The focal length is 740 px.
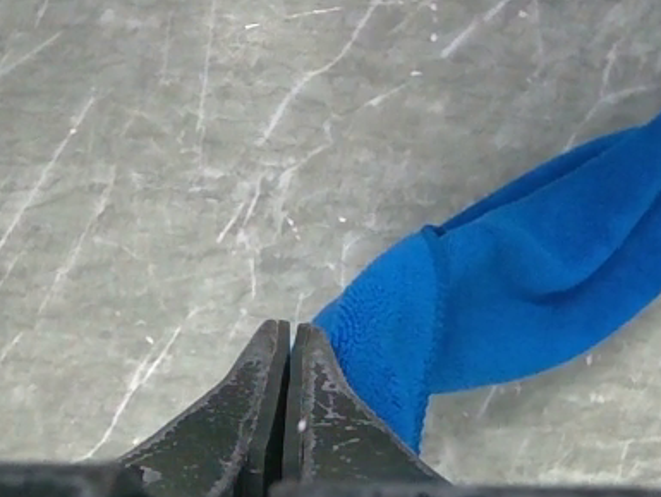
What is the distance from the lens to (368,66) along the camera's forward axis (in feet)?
1.260

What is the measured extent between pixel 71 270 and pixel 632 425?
30.1 centimetres

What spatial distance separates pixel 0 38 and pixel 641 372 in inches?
14.92

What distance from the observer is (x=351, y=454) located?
8.2cm

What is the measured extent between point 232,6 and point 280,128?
70 mm

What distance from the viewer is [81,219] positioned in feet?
1.293

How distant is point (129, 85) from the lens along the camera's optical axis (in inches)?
15.48

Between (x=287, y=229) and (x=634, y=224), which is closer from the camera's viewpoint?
(x=634, y=224)

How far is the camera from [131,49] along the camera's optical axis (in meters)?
0.393

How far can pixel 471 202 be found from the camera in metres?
0.379

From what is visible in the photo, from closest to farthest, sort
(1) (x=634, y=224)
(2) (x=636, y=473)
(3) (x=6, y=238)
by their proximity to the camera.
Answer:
1. (1) (x=634, y=224)
2. (2) (x=636, y=473)
3. (3) (x=6, y=238)

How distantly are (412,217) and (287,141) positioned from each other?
0.249 ft

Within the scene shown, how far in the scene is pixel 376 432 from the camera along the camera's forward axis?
89 mm

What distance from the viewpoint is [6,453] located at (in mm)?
395

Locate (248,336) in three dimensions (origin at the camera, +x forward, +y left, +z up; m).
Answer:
(0.387, 0.043, -0.046)

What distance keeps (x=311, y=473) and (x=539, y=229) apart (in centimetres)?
28.3

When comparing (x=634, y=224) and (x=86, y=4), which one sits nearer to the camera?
(x=634, y=224)

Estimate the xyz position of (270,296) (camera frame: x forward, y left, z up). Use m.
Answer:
(0.386, 0.031, -0.025)

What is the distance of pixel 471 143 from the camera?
0.380m

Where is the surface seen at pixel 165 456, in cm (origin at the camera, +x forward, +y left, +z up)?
(8.1, 1.8, -2.3)

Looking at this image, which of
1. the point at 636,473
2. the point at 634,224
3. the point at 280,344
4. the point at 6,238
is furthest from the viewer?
the point at 6,238

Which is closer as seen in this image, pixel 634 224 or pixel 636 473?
pixel 634 224

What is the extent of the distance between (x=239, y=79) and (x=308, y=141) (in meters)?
0.049
